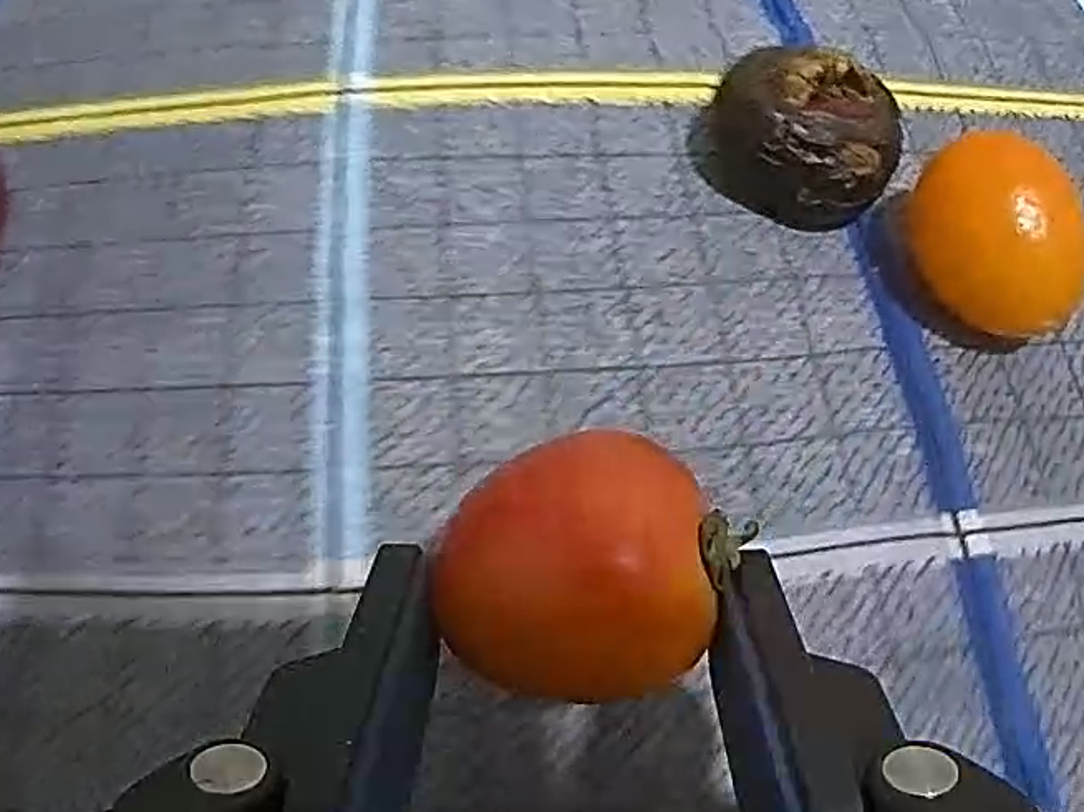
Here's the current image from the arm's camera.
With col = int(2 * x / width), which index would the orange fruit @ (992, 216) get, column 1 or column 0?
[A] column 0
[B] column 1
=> B
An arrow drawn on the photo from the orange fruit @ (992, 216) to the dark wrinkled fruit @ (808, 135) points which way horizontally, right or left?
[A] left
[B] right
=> A
